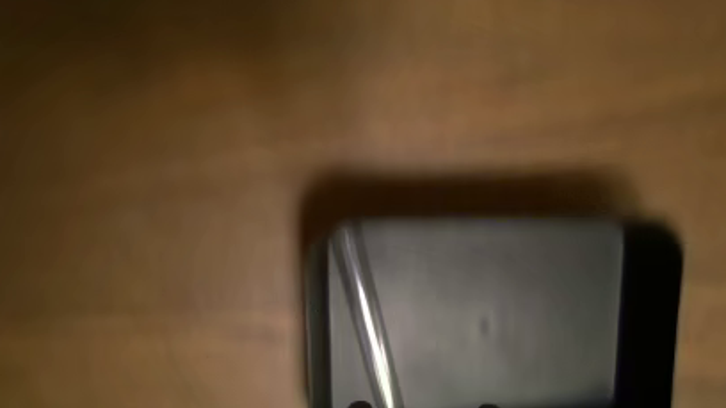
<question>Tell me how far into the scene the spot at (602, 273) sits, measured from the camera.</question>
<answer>About 31.2cm.</answer>
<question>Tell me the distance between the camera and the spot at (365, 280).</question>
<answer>About 30.2cm.</answer>
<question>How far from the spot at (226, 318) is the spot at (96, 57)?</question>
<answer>About 13.8cm.</answer>
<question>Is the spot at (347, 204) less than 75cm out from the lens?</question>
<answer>Yes.</answer>
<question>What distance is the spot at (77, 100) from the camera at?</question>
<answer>About 28.7cm.</answer>
